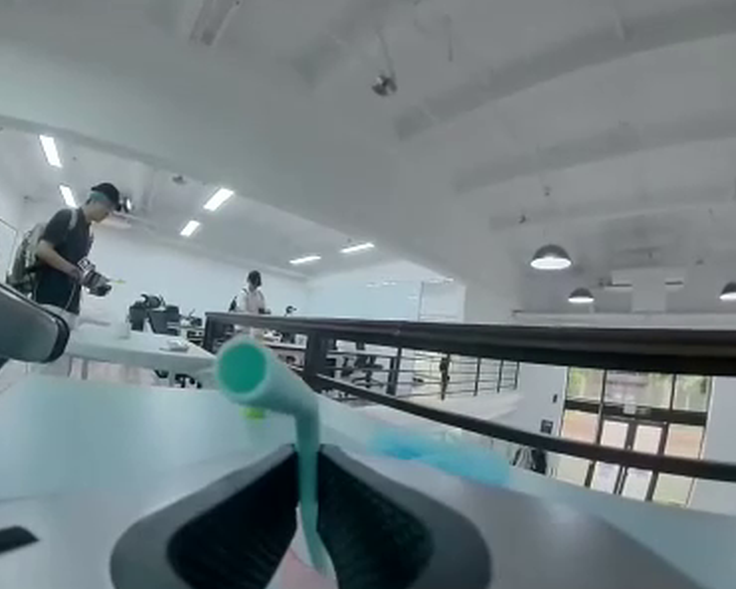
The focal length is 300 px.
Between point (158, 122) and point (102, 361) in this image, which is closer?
point (102, 361)

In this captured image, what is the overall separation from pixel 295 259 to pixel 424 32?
385.1cm

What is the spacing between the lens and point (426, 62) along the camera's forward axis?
2.782m

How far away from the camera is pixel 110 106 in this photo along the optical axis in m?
1.673

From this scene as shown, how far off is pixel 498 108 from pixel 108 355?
171.09 inches

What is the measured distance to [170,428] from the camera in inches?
16.99

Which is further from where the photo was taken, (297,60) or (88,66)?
(297,60)

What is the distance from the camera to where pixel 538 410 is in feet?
22.434

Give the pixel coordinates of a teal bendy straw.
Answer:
[307,476]

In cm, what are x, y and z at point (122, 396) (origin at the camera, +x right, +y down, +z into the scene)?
(-52.7, 22.6, 50.5)

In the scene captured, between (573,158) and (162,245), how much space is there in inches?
267.27

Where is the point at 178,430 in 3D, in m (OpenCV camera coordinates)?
(-0.322, 0.240, 0.430)

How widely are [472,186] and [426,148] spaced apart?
40.94 inches

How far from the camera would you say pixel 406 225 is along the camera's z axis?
13.908 feet

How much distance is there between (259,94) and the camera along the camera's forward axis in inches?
103.42

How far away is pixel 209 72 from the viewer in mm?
2247

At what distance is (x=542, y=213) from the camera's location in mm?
5184
